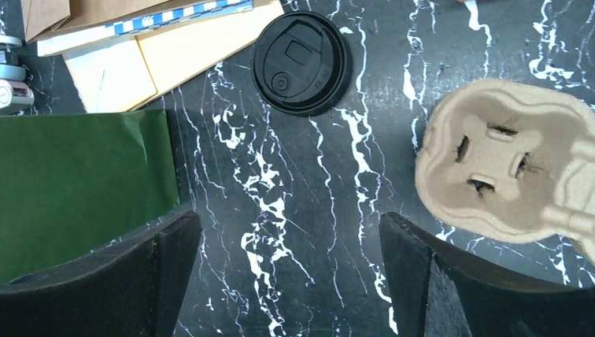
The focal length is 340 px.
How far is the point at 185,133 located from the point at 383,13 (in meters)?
0.235

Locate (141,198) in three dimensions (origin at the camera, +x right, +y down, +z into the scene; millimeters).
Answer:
(-150, 29, 329)

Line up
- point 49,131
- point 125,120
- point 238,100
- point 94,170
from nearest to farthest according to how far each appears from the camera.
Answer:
point 49,131, point 94,170, point 125,120, point 238,100

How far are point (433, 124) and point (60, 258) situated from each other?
29.2 centimetres

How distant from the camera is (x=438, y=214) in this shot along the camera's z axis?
246 mm

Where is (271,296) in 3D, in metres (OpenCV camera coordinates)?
(-0.029, 0.141, 0.373)

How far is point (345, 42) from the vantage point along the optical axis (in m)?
0.299

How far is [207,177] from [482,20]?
0.300 m

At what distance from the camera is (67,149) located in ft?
0.852

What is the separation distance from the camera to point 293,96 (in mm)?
294

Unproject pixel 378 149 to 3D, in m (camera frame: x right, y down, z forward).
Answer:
(0.076, -0.017, 0.316)

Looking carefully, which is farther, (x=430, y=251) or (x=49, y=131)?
(x=49, y=131)

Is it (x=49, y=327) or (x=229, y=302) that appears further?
(x=229, y=302)

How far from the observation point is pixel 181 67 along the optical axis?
1.192 ft

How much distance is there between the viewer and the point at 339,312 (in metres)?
0.350

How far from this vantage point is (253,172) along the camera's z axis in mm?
359

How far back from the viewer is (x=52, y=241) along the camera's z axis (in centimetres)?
24.8

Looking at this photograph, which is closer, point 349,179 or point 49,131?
point 49,131

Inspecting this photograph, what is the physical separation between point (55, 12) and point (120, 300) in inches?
14.58

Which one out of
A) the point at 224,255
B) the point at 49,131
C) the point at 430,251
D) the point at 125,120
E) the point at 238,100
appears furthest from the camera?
the point at 224,255

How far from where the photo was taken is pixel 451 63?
0.945ft

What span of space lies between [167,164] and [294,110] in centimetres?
15.8

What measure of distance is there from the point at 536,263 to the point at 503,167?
0.097 meters
